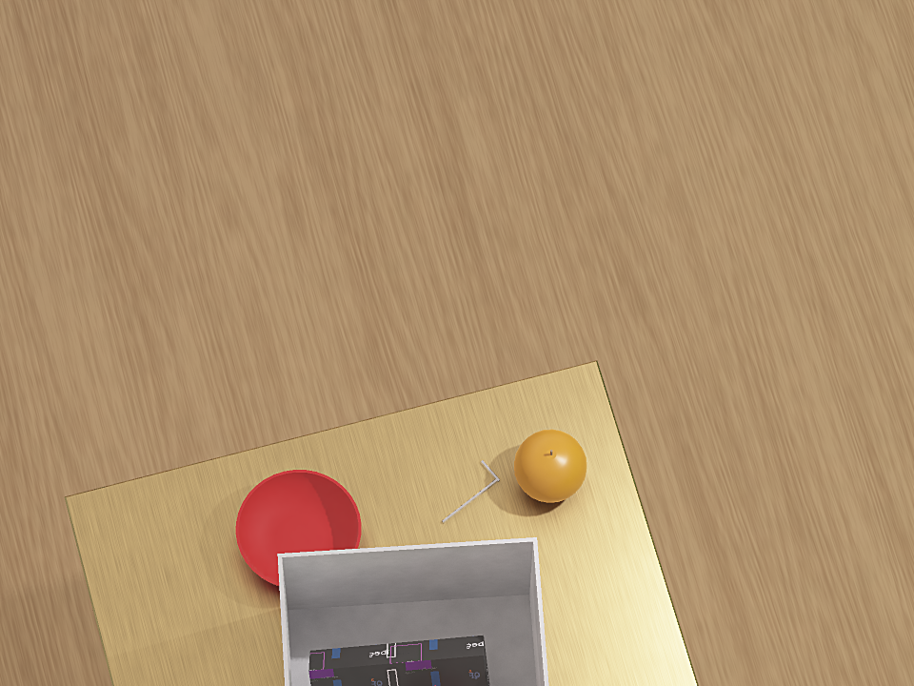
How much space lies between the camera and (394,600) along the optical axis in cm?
420.1

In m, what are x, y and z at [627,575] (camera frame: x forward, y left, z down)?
(4.225, -0.178, 0.242)

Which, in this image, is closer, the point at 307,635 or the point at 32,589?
the point at 307,635

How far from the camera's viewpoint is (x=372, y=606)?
13.803 ft

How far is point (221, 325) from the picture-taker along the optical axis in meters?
5.324

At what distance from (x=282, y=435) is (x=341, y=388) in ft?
0.331

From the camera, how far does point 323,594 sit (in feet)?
13.666

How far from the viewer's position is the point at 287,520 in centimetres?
424.1

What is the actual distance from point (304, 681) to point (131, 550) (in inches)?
9.13

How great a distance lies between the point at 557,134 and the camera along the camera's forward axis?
5430 mm

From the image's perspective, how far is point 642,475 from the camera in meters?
5.248

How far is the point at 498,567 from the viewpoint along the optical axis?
13.534 feet

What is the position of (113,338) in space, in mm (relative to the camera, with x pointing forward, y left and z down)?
(5316, 450, -6)

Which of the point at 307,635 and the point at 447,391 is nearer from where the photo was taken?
the point at 307,635

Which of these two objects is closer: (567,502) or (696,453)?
(567,502)

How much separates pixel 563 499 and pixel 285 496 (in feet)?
0.956

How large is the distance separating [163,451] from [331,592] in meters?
1.130
